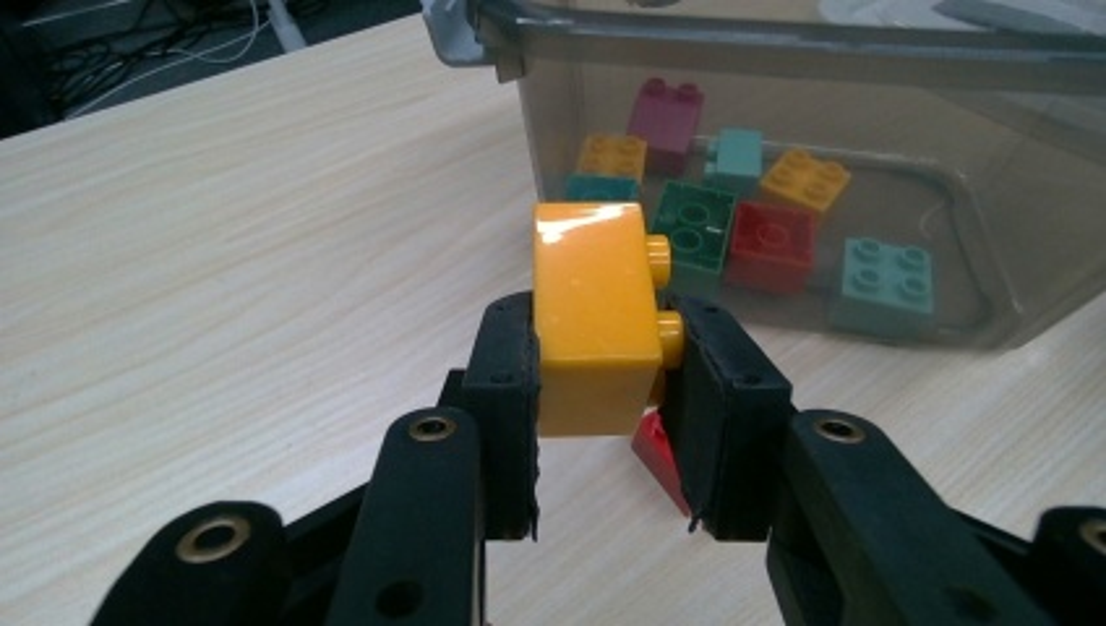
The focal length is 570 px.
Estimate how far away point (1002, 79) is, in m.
0.124
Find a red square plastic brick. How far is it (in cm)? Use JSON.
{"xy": [650, 447], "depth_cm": 19.2}
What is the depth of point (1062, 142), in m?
0.142
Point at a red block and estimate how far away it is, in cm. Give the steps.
Position in the image: (770, 267)
Edges: (731, 241), (813, 255)
Span in the image = √((813 - 731)² + (255 - 241)²) = 83 px
True span ≈ 2.8 cm
Distance = focal length × true span / span in the image = 570 × 2.8 / 83 = 19.2 cm
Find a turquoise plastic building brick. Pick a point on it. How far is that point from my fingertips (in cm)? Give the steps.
Where the fingertips would meet: at (601, 350), depth ≈ 11.4 cm
Turquoise plastic building brick: at (880, 306), depth ≈ 21.0 cm
Forward = object depth - fingertip depth = 21.0 - 11.4 = 9.6 cm
Right of the fingertips ≈ 11.3 cm
Down from the fingertips ≈ -1.0 cm
Straight-line distance = √(forward² + right² + down²) = √(9.6² + 11.3² + (-1.0)²) = 14.9 cm
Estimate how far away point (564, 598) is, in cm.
17.6
